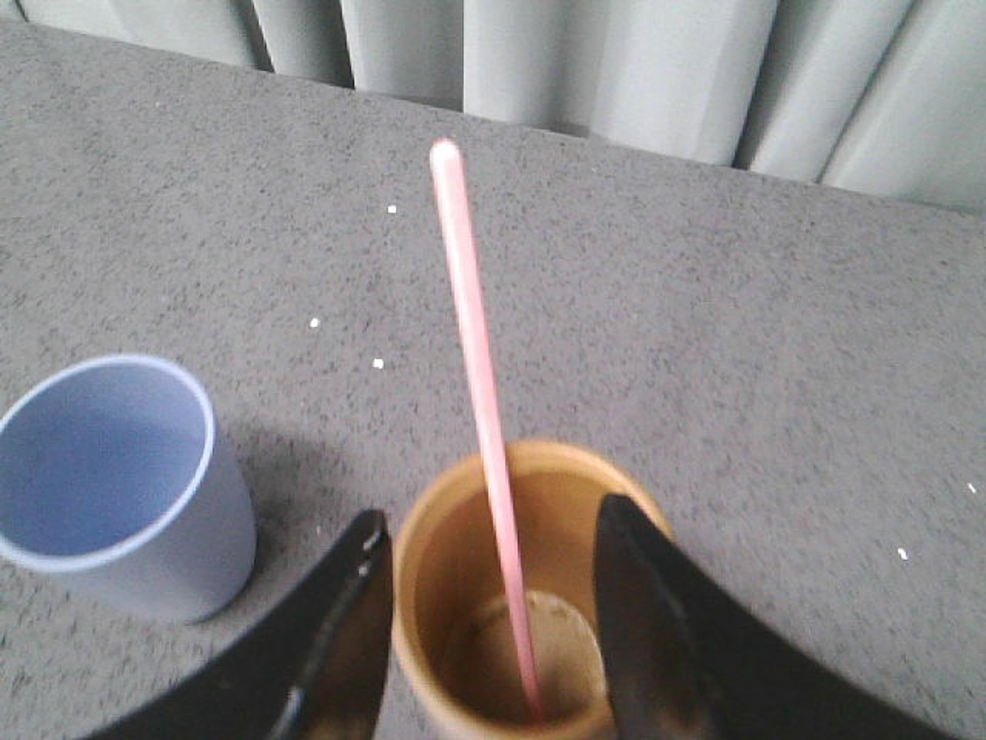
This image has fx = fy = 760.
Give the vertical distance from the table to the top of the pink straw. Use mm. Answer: 213 millimeters.
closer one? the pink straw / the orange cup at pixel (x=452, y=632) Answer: The pink straw.
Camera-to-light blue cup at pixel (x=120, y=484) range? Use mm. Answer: 314 millimeters.
